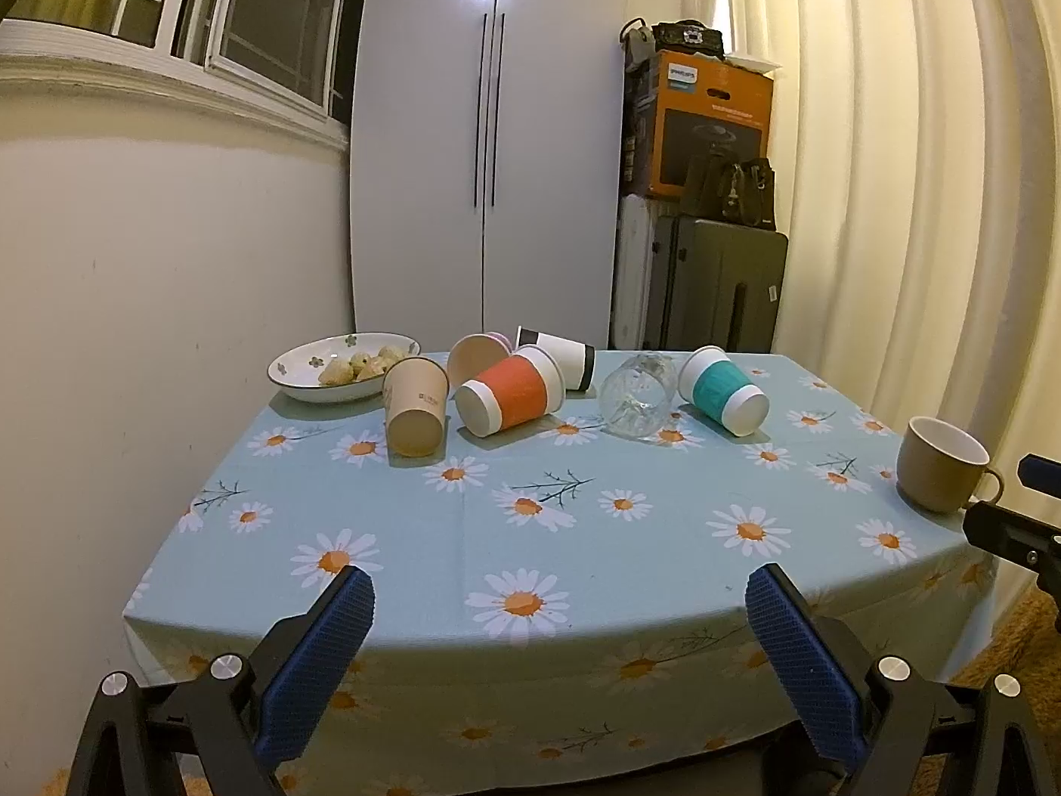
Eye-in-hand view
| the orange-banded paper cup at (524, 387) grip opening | 2.4in |
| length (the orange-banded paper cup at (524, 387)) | 4.3in |
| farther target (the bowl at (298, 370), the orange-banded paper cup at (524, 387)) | The bowl |
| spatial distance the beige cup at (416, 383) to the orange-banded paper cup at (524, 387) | 4.0in |
